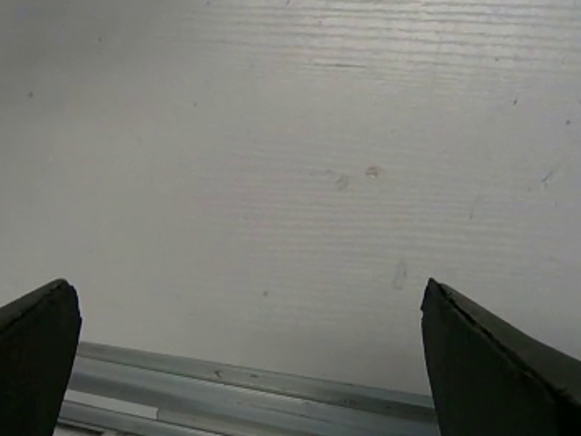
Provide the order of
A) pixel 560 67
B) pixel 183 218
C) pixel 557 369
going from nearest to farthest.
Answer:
1. pixel 557 369
2. pixel 560 67
3. pixel 183 218

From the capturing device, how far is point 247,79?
0.317 m

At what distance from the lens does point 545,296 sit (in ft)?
0.965

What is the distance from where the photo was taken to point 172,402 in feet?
1.137

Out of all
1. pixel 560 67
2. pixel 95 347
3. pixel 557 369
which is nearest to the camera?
pixel 557 369

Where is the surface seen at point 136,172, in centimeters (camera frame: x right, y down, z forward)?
(-8.1, -2.4, 33.5)

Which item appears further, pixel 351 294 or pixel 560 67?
pixel 351 294

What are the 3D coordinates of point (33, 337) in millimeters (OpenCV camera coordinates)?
(-49, 23, 119)

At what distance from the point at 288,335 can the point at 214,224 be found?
0.068m

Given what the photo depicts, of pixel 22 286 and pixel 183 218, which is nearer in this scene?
pixel 183 218

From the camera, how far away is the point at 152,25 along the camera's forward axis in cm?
32.5

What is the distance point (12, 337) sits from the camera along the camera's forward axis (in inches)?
4.34

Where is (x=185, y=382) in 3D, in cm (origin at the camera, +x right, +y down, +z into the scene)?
(-5.7, 8.9, 34.3)

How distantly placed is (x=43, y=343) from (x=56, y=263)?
24.1 cm

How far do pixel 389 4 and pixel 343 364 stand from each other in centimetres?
17.5

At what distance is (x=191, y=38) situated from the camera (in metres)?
0.321

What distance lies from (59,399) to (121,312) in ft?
0.704

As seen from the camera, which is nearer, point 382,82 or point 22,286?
point 382,82

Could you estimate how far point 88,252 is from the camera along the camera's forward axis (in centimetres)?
34.6

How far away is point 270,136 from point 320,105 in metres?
0.029

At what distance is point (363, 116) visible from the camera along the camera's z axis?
30.5cm

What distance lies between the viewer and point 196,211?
1.081ft

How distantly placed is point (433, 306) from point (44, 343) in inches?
3.21
